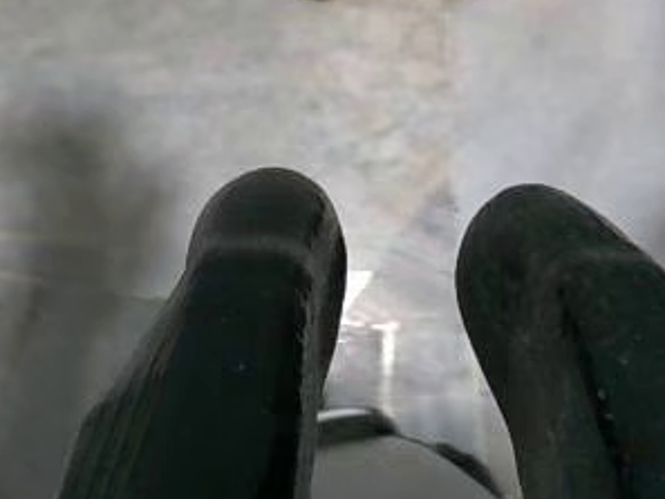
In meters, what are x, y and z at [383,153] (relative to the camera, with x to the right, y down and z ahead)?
(0.039, -0.072, 0.676)

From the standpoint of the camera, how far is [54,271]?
0.656 m

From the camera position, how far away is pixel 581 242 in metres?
0.082

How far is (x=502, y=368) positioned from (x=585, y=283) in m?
0.021

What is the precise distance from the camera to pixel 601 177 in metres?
0.693

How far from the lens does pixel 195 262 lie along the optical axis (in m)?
0.080

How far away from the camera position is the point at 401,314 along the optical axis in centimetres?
67.6

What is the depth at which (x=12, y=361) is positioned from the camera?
65.3 centimetres

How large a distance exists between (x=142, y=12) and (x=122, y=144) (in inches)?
3.90

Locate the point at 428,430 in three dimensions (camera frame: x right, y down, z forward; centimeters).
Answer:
(7.0, 12.9, 67.6)

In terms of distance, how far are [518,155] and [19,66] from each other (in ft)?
1.228

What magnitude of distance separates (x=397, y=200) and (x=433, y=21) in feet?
0.458

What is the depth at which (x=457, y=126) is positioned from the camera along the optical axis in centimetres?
68.2

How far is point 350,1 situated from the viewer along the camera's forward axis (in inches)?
26.54

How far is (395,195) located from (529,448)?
59.6 centimetres

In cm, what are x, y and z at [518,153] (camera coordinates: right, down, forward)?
(14.1, -7.3, 68.7)

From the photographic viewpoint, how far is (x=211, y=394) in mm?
64

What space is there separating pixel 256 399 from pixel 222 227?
27mm
